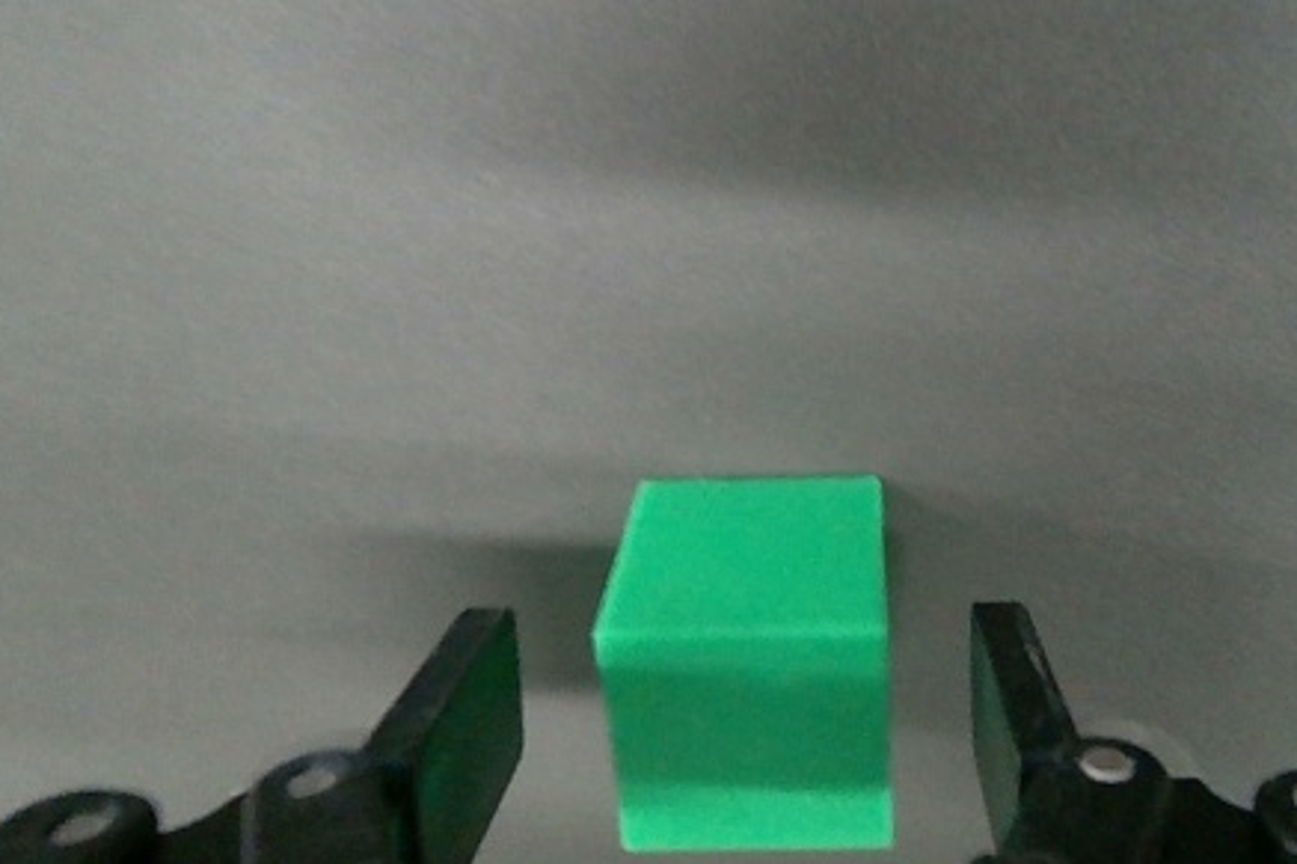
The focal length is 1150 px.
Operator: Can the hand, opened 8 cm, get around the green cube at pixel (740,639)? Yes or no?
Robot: Yes.
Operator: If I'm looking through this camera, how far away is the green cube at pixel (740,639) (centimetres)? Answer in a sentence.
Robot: The camera is 13.1 cm from the green cube at pixel (740,639).
